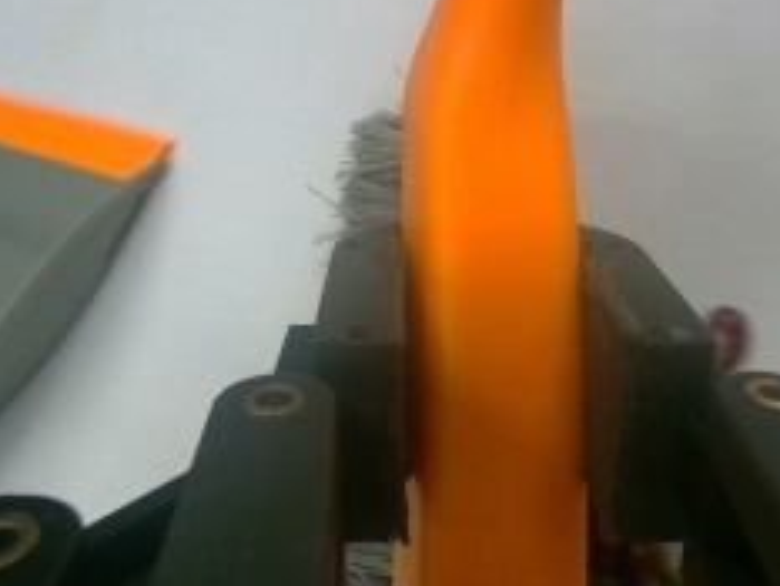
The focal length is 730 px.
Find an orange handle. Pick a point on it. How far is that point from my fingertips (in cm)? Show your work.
Where the fingertips would meet: at (484, 336), depth ≈ 11.2 cm
Orange handle: at (490, 570), depth ≈ 8.5 cm
Ahead = object depth - fingertip depth = 8.5 - 11.2 = -2.7 cm
Right of the fingertips ≈ -0.1 cm
Down from the fingertips ≈ 2.6 cm
Distance = √(ahead² + right² + down²) = √((-2.7)² + (-0.1)² + 2.6²) = 3.7 cm
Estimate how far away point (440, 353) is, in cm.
8.6
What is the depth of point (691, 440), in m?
0.076
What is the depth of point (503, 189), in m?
0.082
